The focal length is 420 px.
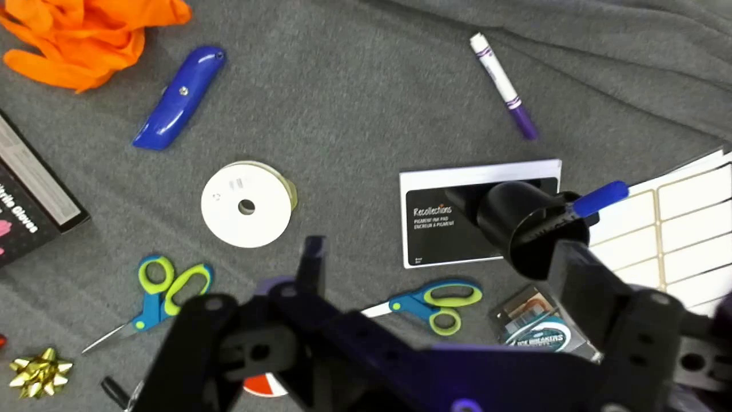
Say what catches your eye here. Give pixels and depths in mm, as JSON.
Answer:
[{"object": "spool", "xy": [246, 204], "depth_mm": 485}, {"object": "box", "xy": [31, 200], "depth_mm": 419}]

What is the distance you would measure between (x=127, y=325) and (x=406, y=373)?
1.858 feet

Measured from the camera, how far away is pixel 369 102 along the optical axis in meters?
0.471

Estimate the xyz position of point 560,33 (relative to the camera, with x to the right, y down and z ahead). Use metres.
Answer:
(0.206, -0.185, 0.446)

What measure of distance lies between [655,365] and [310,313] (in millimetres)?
75

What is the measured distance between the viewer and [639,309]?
109 millimetres

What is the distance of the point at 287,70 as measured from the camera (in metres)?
0.453

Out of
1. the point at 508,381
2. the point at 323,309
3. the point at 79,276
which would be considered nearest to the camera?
the point at 508,381

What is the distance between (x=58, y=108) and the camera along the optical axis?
0.445m

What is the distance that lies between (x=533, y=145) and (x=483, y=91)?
0.092 metres

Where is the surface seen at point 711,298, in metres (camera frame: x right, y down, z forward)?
(0.486, 0.127, 0.591)

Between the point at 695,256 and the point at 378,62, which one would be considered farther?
the point at 695,256

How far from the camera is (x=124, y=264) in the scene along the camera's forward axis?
51.1 centimetres

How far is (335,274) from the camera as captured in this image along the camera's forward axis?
1.764 feet

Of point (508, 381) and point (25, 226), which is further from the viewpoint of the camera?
point (25, 226)

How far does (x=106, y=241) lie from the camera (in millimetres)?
500

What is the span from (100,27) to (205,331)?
1.339 ft

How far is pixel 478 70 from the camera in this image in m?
0.469
